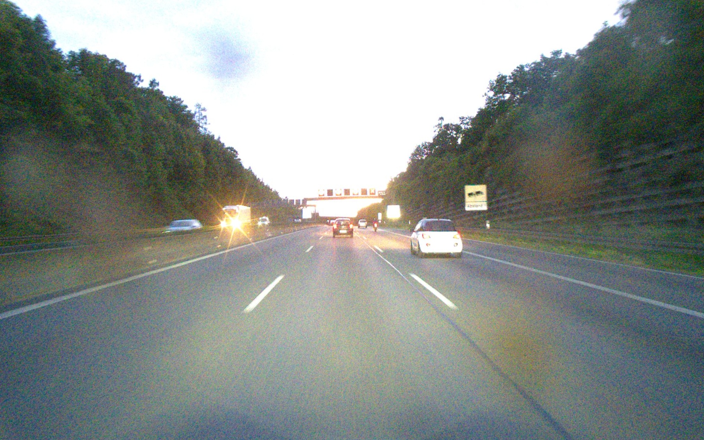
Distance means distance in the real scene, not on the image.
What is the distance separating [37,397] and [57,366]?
110 cm

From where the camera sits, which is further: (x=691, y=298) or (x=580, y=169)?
(x=580, y=169)

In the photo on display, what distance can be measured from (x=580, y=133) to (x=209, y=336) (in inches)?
1391

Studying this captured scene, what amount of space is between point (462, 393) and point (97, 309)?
23.8ft

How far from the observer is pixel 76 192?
244 feet

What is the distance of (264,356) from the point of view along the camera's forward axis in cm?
677

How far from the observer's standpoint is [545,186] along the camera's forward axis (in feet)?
144

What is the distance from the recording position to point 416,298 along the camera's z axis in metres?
11.5

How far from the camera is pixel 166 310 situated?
1008 centimetres

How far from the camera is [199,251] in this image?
25.3 meters

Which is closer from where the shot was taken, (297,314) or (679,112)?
(297,314)

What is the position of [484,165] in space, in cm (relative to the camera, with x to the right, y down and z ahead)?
(1417, -555, 6529)

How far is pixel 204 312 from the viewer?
990 centimetres

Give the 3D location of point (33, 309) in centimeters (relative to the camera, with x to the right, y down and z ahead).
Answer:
(-534, 142, 1033)

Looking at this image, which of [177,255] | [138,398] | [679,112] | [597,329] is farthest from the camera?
[679,112]

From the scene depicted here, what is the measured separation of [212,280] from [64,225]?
56.8 metres

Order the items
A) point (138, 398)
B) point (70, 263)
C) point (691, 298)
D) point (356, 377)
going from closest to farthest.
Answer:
1. point (138, 398)
2. point (356, 377)
3. point (691, 298)
4. point (70, 263)

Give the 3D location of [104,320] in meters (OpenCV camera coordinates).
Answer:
(-3.66, 1.42, 9.12)

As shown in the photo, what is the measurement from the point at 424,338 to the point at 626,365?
2.38m

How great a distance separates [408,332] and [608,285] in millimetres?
7503

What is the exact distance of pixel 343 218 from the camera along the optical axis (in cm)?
4711

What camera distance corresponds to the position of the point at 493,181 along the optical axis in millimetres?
61188

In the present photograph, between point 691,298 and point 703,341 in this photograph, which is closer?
point 703,341
